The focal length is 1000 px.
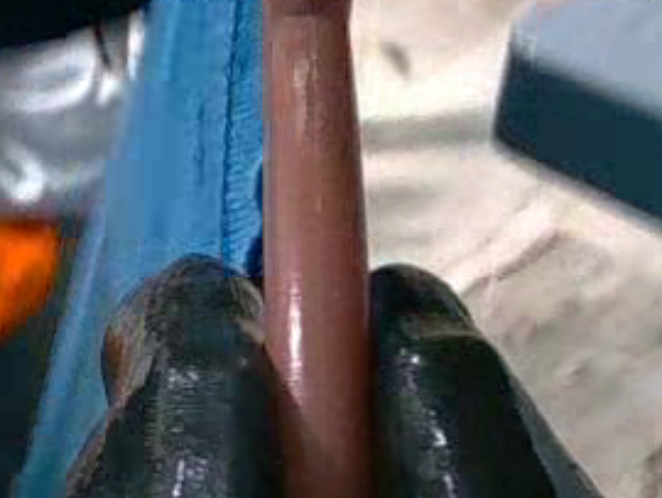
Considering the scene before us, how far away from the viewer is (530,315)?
1.25m

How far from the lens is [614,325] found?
1.25 m

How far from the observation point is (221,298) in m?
0.08

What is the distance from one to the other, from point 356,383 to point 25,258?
42.4cm

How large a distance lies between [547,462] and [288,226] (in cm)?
2.7

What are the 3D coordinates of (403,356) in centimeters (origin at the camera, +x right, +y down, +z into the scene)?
(0.5, 0.8, 7.3)

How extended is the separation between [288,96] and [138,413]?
33mm

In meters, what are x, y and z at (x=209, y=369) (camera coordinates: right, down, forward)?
(-0.009, 0.008, 0.068)

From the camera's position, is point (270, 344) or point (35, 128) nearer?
point (270, 344)

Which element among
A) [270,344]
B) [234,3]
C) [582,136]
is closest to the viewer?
[270,344]

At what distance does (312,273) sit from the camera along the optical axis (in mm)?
77

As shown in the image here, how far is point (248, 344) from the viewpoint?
0.07m

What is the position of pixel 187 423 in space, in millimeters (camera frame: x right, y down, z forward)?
(-9, 11, 64)

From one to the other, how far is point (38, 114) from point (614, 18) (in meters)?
0.28

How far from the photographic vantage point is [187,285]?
83 millimetres

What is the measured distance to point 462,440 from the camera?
65 mm

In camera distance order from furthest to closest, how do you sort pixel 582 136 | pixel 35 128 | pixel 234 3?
pixel 35 128 > pixel 582 136 > pixel 234 3

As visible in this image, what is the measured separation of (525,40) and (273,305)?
0.957 ft

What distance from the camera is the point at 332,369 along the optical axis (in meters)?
0.07

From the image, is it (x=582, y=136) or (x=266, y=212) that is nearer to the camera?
(x=266, y=212)

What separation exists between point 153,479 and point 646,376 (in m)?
1.19

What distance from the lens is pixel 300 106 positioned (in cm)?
8.5
